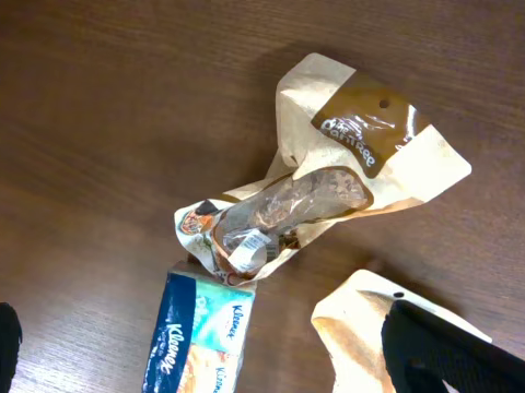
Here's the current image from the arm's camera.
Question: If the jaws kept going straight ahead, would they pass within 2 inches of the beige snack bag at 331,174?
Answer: no

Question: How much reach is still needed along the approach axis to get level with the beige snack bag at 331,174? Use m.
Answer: 0.176 meters

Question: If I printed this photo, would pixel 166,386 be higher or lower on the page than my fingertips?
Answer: lower

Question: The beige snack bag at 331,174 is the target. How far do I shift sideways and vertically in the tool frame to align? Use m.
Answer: right: 0.091 meters / down: 0.029 meters

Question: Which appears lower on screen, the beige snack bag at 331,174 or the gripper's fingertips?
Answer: the gripper's fingertips

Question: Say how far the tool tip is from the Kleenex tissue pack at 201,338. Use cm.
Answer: 20.6 centimeters

